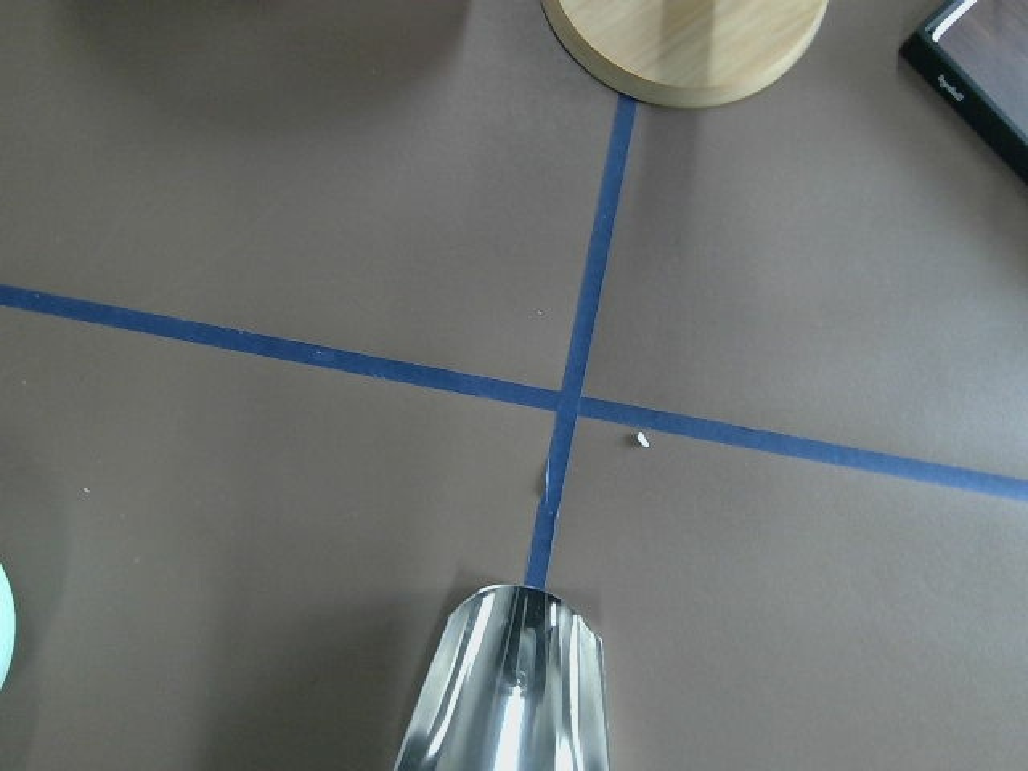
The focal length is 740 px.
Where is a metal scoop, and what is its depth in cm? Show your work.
Position in the image: (511, 694)
Opposite edges: (426, 677), (603, 677)
Size in the image = 603 - 426 = 177 px
Real size ≈ 8.1 cm
Depth = focal length * real size / size in the image = 740 * 8.1 / 177 = 33.9 cm
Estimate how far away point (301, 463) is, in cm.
35.1
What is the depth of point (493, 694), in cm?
32.8
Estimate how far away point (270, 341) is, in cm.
35.5
